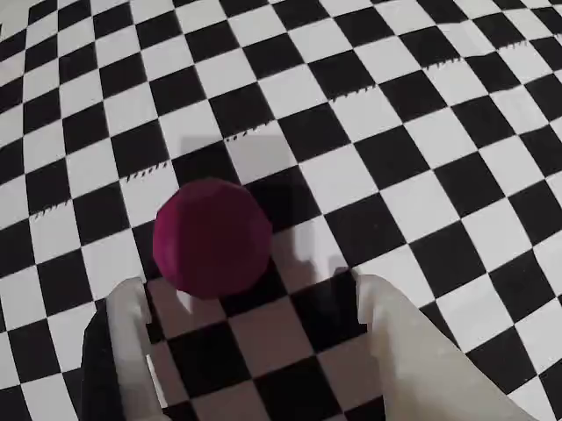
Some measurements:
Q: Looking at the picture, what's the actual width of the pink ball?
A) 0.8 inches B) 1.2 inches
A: B
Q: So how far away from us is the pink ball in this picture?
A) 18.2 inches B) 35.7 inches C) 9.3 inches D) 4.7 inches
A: D
